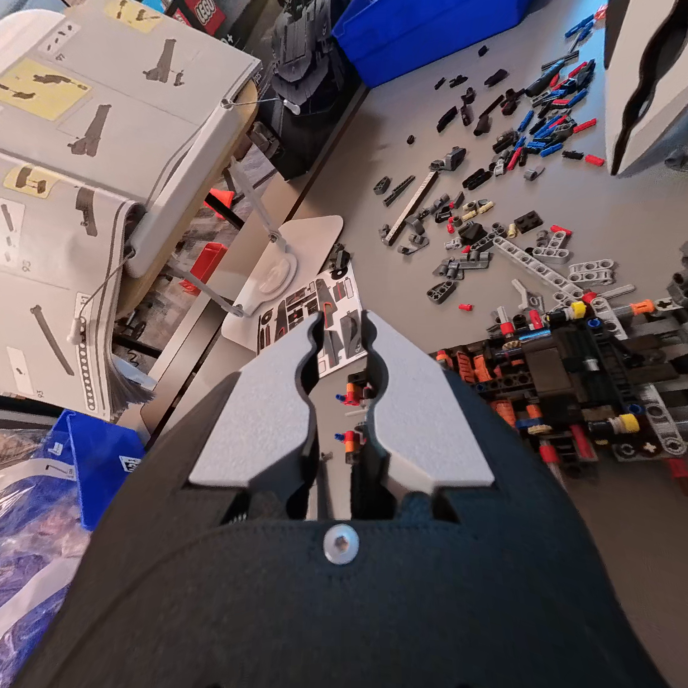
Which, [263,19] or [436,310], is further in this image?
[263,19]

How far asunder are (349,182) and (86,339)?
389 millimetres

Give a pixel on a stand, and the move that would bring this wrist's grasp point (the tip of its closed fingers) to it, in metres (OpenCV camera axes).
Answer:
(188, 203), offset (-0.157, -0.126, 0.140)

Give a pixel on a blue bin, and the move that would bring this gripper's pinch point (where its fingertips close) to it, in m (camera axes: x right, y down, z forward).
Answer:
(428, 33), offset (0.122, -0.434, 0.267)

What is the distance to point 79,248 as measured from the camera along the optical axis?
0.801 ft

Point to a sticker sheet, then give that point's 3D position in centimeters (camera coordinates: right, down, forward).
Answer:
(343, 335), at (-0.1, -0.9, 31.1)

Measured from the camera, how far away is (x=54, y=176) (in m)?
0.247

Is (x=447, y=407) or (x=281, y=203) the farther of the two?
(x=281, y=203)

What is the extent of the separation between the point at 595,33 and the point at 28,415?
3.118ft

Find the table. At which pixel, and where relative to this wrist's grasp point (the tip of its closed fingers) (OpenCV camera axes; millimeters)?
(520, 112), offset (186, -229, 152)

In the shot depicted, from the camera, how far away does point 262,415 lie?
0.257ft

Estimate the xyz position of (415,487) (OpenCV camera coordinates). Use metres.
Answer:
(0.016, 0.032, 0.065)

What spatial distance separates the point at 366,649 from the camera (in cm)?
3.9

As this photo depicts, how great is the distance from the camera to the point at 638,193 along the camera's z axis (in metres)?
0.207

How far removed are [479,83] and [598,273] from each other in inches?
12.90

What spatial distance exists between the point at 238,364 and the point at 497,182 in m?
0.373

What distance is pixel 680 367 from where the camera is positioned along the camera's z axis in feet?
0.487

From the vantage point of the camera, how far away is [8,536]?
0.246 m

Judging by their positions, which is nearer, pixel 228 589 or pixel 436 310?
pixel 228 589

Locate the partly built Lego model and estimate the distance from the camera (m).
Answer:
(581,380), 0.148 m

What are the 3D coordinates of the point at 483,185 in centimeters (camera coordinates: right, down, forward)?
(14.0, -16.0, 29.1)

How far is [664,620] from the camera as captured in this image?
127 millimetres
